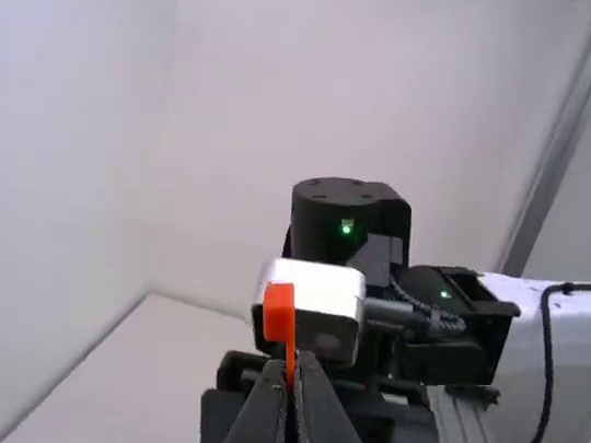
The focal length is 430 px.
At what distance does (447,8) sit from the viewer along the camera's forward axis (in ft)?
2.554

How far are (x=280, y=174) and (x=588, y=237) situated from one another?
0.624 metres

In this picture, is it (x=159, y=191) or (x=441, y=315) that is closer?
(x=441, y=315)

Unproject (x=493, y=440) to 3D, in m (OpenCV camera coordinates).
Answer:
(0.369, 0.409, 0.794)

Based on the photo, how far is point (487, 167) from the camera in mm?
855

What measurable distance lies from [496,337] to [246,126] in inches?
28.51

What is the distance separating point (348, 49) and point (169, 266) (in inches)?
25.25

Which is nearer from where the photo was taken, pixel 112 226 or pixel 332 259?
pixel 332 259

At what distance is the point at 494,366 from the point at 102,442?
2.036ft

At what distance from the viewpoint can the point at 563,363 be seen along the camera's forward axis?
1.013ft

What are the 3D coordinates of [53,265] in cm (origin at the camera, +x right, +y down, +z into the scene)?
(-38.7, 7.0, 67.2)

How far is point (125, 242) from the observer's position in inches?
35.19

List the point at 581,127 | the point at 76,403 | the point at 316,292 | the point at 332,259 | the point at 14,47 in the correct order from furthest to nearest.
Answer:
the point at 581,127
the point at 76,403
the point at 14,47
the point at 332,259
the point at 316,292

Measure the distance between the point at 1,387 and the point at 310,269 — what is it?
0.664 metres

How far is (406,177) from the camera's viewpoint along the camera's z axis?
2.904ft

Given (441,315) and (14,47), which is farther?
(14,47)

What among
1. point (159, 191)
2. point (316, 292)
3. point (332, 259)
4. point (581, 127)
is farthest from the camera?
point (159, 191)

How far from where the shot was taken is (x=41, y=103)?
0.568 m

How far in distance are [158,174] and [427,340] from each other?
2.731 ft

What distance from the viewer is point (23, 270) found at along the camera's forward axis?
0.605 m

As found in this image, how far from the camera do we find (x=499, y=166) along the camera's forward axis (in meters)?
0.851

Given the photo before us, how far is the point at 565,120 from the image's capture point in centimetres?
77.8

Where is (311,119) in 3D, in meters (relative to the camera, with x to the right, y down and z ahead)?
(0.032, -0.209, 0.880)
